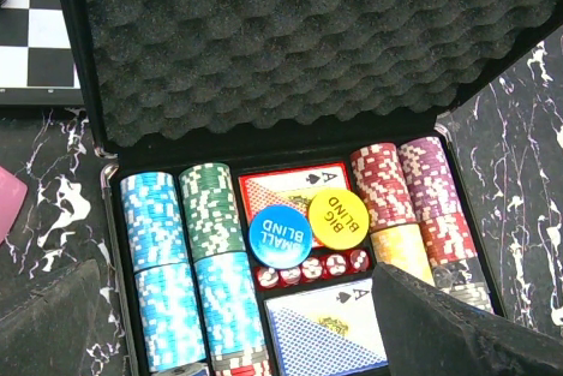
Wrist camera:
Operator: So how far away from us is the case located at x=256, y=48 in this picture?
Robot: 26.6 centimeters.
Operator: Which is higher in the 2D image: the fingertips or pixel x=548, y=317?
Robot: The fingertips.
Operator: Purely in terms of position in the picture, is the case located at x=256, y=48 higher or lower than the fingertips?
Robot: Higher.
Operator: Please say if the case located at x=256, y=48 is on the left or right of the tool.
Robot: Right.
